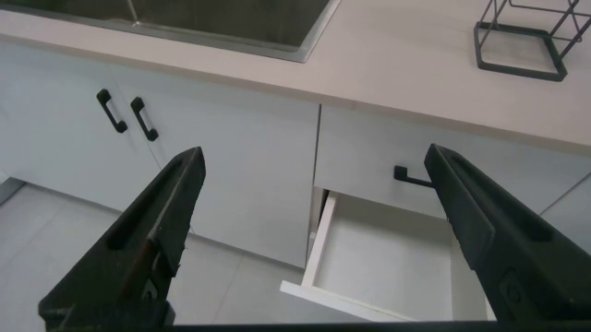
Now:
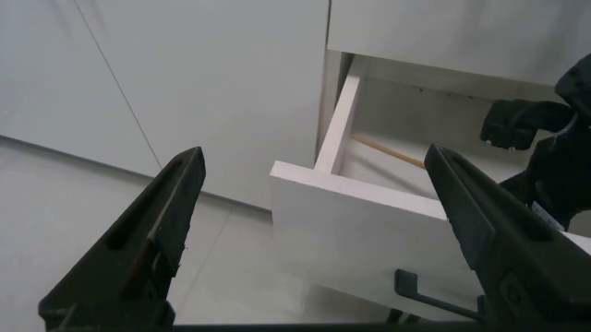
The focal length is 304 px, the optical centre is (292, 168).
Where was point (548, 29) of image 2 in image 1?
[438, 199]
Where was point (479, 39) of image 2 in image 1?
[403, 198]
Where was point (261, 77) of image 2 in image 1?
[271, 195]
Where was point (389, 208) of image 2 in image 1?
[342, 313]
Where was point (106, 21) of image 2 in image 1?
[166, 156]
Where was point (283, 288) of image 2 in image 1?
[283, 319]
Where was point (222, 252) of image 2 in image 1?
[236, 290]
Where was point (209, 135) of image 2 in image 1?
[231, 216]
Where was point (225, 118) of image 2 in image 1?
[244, 210]
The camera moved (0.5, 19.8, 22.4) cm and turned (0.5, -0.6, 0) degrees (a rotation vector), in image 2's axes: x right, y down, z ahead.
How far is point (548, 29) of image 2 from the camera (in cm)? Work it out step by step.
In image 1: (438, 199)
Lens distortion: small
Corrected for the turn = (438, 199) rotated by (-0.5, 0.6, 0) degrees = (442, 202)
Disparity in y = 202 - 29 = 173 px
Pixels from centre = 202 - 168 = 34 px
Depth = (focal length * move down - pixels from centre * move ahead) / disparity = (304 * 19.8 - 34 * 22.4) / 173 = (6019.2 - 761.6) / 173 = 5257.6 / 173 = 30.4 cm
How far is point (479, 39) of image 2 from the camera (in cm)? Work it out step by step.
In image 1: (403, 198)
Lens distortion: small
Corrected for the turn = (403, 198) rotated by (-0.5, 0.6, 0) degrees = (407, 201)
Disparity in y = 201 - 39 = 162 px
Pixels from centre = 201 - 168 = 33 px
Depth = (focal length * move down - pixels from centre * move ahead) / disparity = (304 * 19.8 - 33 * 22.4) / 162 = (6019.2 - 739.2) / 162 = 5280 / 162 = 32.6 cm
